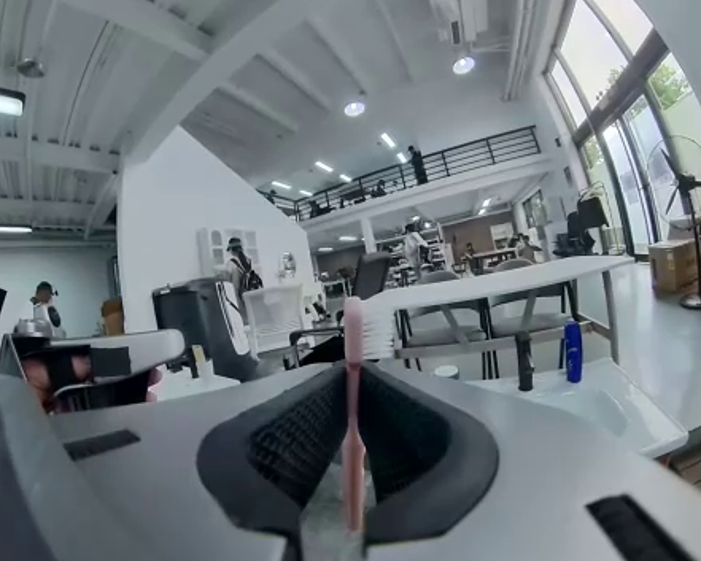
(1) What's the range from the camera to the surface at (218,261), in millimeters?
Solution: 3245 mm.
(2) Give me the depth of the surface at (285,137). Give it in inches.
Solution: 239.3 in.
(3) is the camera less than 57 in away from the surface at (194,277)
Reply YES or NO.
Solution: NO.
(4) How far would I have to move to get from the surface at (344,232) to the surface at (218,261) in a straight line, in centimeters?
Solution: 412.0 cm.
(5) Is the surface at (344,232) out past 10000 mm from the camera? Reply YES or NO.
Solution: NO.
